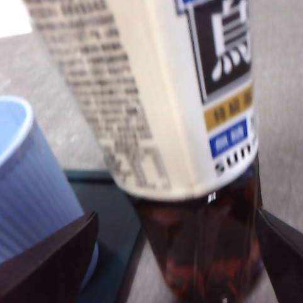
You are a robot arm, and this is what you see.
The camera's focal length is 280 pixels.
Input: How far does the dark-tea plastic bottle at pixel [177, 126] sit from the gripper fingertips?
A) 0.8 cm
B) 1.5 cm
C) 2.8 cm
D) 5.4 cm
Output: D
